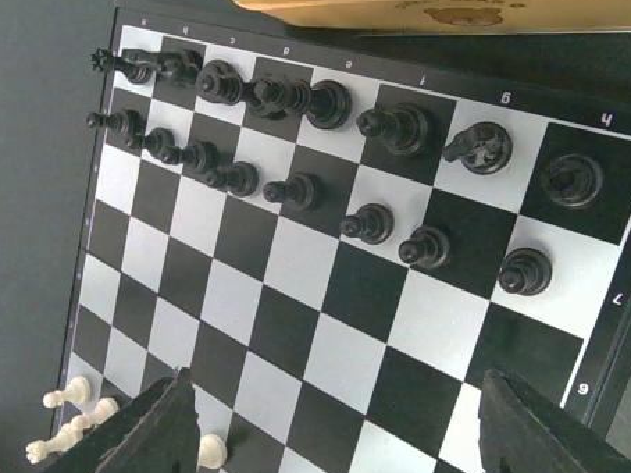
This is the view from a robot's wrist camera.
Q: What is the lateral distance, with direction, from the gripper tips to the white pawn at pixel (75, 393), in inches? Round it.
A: 6 left
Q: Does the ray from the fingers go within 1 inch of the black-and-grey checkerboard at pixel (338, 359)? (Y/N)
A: N
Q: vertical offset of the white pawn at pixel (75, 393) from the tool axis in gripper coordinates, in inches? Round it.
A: 6 down
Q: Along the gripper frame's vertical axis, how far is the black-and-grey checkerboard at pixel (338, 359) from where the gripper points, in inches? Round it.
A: 3 down
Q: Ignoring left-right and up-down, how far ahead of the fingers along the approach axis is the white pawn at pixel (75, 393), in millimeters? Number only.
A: 160
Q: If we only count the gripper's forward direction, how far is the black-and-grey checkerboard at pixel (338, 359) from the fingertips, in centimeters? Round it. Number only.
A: 10
